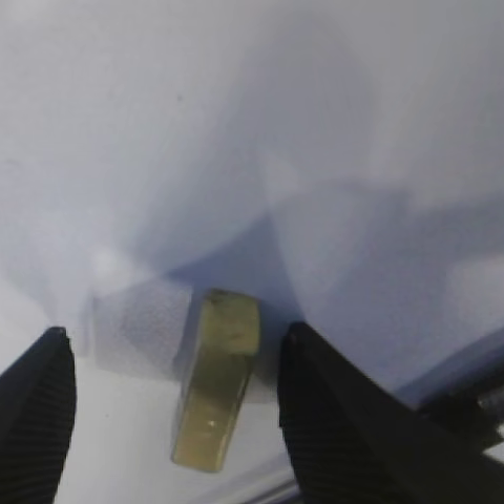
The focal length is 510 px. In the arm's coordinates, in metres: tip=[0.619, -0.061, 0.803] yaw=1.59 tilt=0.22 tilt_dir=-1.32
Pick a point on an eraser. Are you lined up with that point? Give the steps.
Eraser: pixel (216, 379)
Where the gripper would land: (177, 330)
Gap right in the picture: about 0.011 m
Gap up in the picture: about 0.006 m (measured parallel to the ground, though from here the point appears below the landing spot)
Picture right, in the arm's axes = (cos(yaw), sin(yaw)) = (cos(1.59), sin(1.59)) = (-0.019, 1.000)
Picture up, in the arm's axes = (-sin(yaw), cos(yaw)) = (-1.000, -0.019)
Move = gap right * picture right + gap up * picture up = 0.011 * (-0.019, 1.000) + 0.006 * (-1.000, -0.019) = (-0.006, 0.011) m
Goal = tip + move = (0.619, -0.061) + (-0.006, 0.011) = (0.613, -0.050) m
Length of the move = sqrt((-0.006)^2 + 0.011^2) = 0.013 m
Lined up (within 0.02 m)? 0.013 < 0.02, so yes
